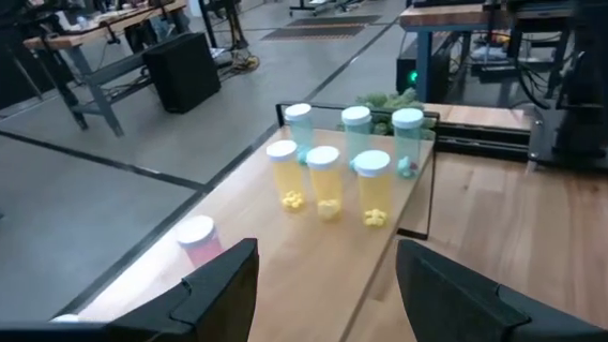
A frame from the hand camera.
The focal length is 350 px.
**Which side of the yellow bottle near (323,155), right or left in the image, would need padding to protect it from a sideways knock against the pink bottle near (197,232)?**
left

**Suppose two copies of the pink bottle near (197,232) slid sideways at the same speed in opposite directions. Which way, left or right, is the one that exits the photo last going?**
right

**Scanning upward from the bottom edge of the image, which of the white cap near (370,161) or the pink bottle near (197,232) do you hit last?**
the white cap

